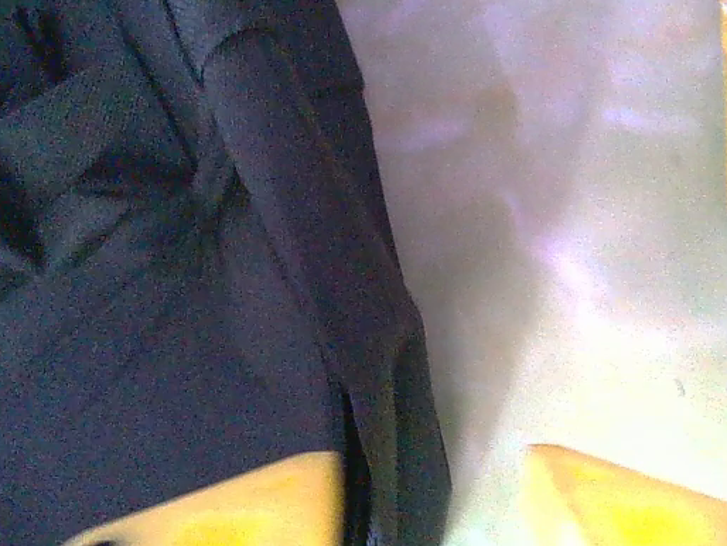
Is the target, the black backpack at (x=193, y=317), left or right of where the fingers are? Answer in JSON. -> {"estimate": "left"}
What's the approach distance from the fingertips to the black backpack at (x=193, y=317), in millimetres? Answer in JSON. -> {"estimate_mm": 92}
